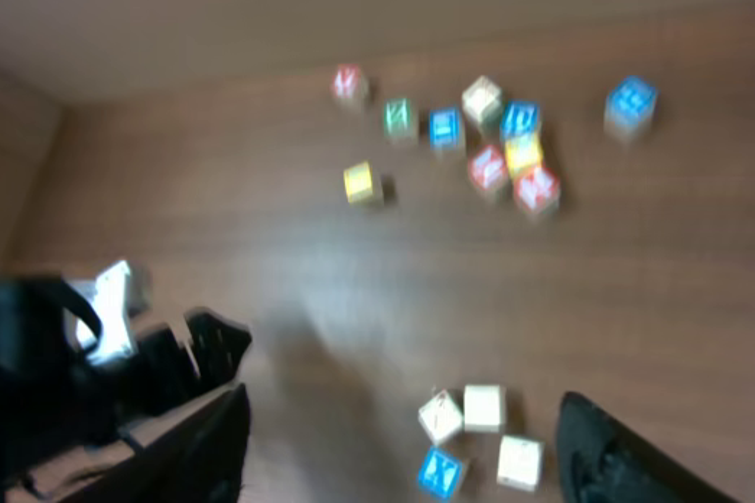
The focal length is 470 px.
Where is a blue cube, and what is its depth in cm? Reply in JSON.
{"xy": [520, 125], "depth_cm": 44.2}
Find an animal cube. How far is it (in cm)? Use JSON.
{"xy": [630, 103], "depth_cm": 40.9}
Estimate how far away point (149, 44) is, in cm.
61.1
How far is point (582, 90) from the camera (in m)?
0.461
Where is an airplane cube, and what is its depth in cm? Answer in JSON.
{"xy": [488, 172], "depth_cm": 44.0}
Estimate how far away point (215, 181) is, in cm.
61.3
